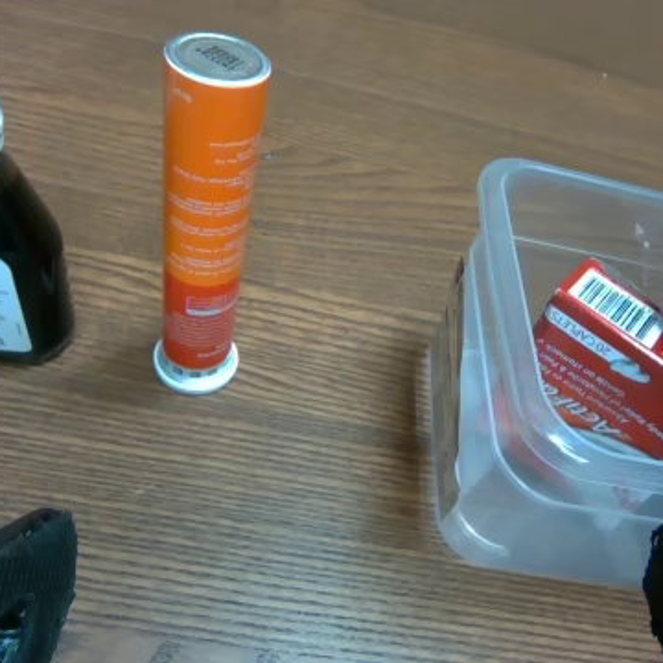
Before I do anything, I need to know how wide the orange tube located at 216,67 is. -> 0.025 metres.
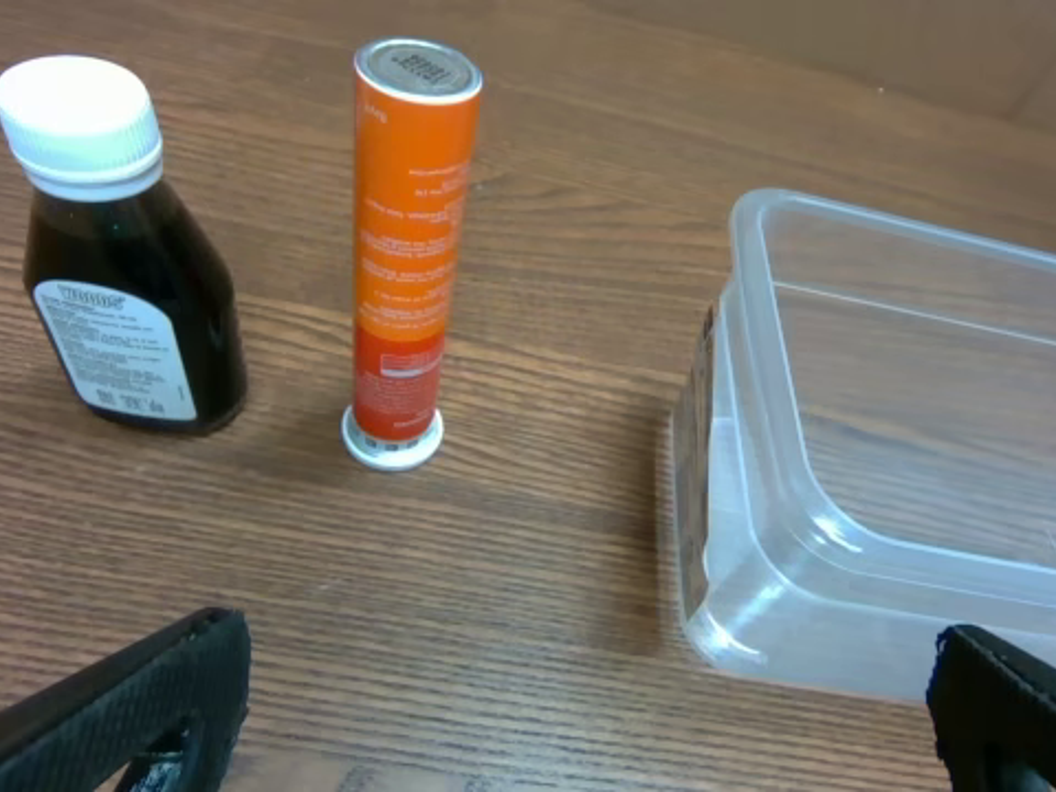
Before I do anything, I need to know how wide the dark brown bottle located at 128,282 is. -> 0.045 metres.
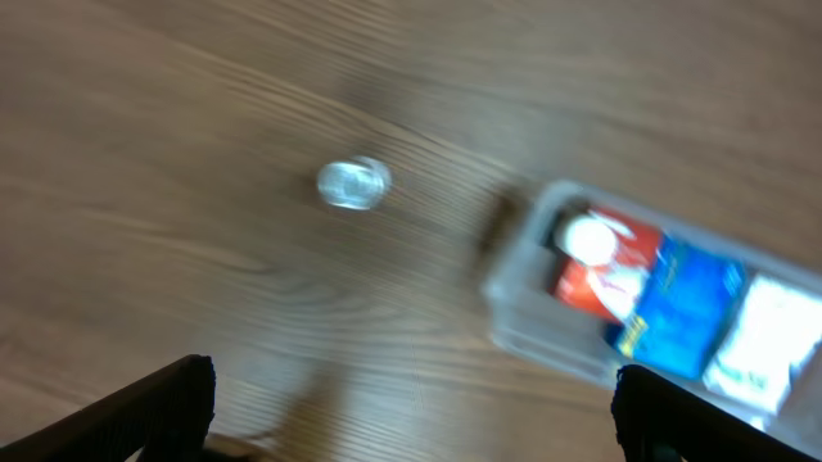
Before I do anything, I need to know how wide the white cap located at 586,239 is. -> 0.038 metres.
